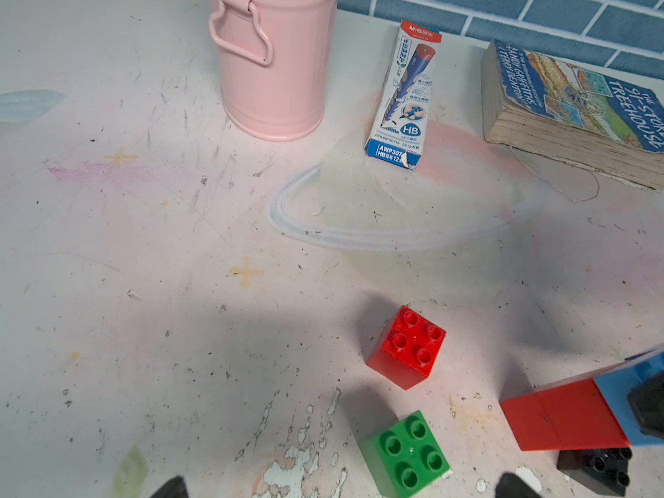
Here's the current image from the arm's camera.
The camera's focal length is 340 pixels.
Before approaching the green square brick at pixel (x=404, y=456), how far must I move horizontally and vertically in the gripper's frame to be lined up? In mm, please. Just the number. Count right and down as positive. 33, 66
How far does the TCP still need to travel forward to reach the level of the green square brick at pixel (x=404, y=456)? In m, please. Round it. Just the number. 0.06
